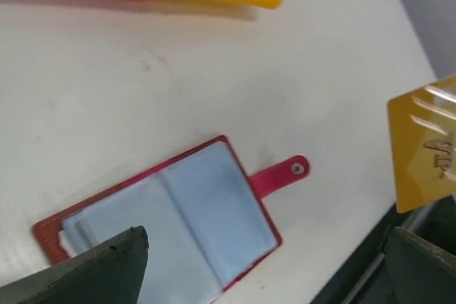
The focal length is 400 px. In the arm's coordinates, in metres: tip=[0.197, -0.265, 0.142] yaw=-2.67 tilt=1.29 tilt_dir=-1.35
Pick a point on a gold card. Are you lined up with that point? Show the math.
Gold card: pixel (445, 134)
Spot straight below the gripper: (123, 268)
Gap right in the image ≈ 0.092 m
Gap up in the image ≈ 0.059 m
Image right, in the arm's axes = (cos(yaw), sin(yaw)) = (cos(-2.67), sin(-2.67)) = (-0.891, -0.454)
Image up, in the arm's axes = (-sin(yaw), cos(yaw)) = (0.454, -0.891)
Move = gap right × image right + gap up × image up = 0.092 × (-0.891, -0.454) + 0.059 × (0.454, -0.891) = (-0.055, -0.094) m
Target = tip + move = (0.197, -0.265) + (-0.055, -0.094) = (0.142, -0.359) m
Distance to move = √((-0.055)² + (-0.094)²) = 0.109 m
Lined up (within 0.02 m)? 0.109 ≥ 0.02, so no
